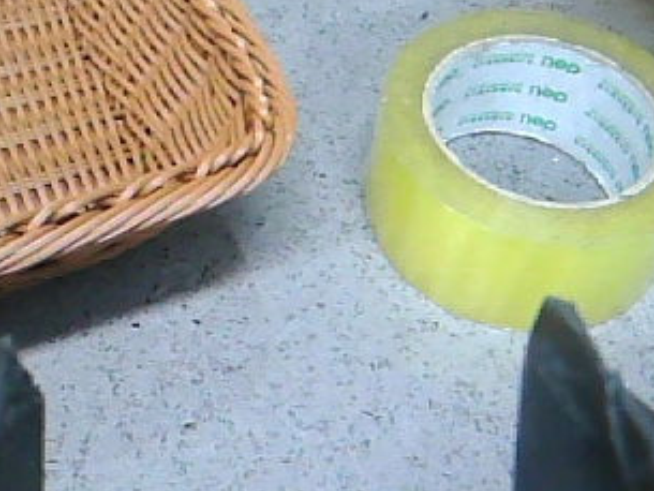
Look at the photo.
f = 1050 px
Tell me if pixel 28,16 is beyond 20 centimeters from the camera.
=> Yes
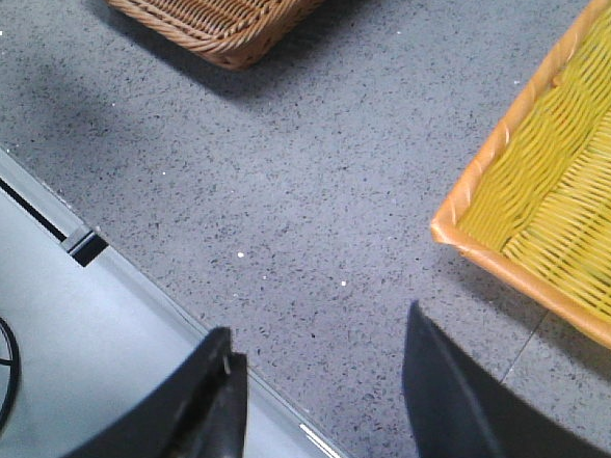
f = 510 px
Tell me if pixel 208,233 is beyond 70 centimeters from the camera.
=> No
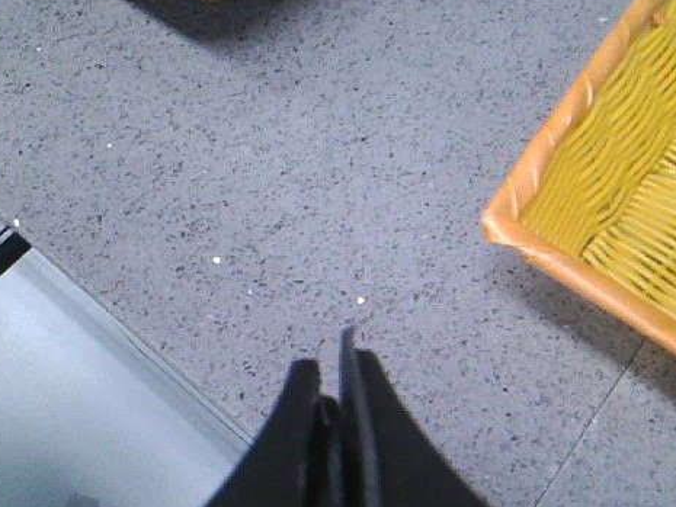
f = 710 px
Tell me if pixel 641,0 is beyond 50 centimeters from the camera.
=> No
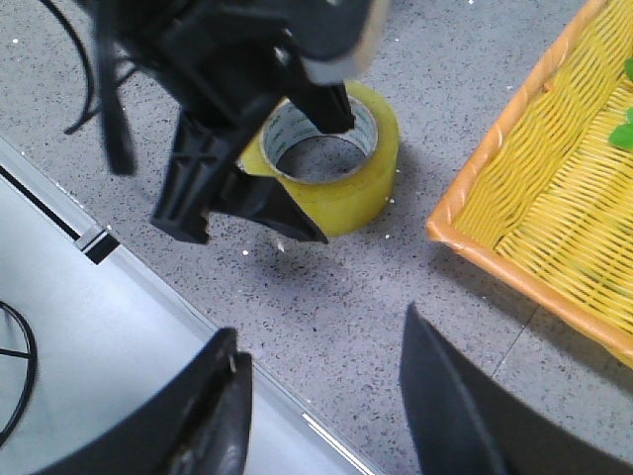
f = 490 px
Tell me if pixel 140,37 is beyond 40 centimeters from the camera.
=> No
